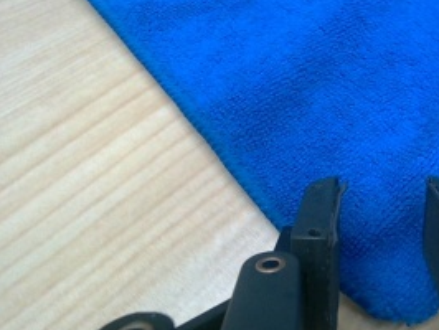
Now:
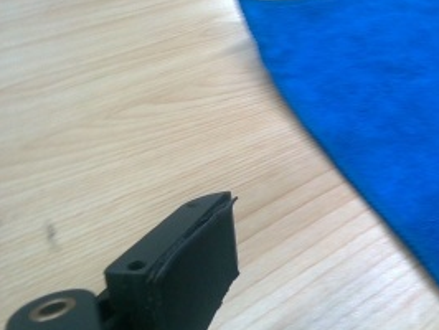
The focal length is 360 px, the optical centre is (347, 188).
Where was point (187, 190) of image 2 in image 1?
out of view
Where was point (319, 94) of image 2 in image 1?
out of view
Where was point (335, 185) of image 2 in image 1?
[121, 73]
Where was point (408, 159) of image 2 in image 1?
[219, 26]
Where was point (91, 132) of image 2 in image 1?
out of view
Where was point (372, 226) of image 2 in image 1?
[162, 118]
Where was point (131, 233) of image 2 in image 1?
out of view
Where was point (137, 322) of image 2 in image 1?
on the gripper
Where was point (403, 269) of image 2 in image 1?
[195, 165]
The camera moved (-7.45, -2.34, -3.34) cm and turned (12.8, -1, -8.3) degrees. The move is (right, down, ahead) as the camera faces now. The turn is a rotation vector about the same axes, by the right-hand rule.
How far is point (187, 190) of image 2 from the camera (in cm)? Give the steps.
Match in image 1: out of view, so can't triangulate
Depth by eye ≈ 17.5 cm
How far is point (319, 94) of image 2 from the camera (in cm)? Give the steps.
Match in image 1: out of view, so can't triangulate
Depth by eye ≈ 21.9 cm
